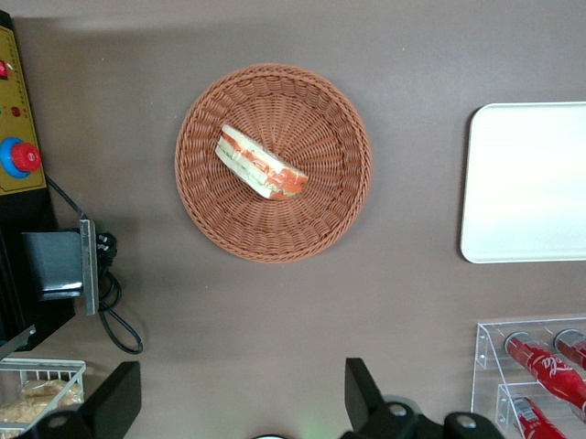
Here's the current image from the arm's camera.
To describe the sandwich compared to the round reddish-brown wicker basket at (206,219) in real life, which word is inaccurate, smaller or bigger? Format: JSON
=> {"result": "bigger"}
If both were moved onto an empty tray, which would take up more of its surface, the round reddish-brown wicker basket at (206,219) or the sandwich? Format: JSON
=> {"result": "the round reddish-brown wicker basket"}
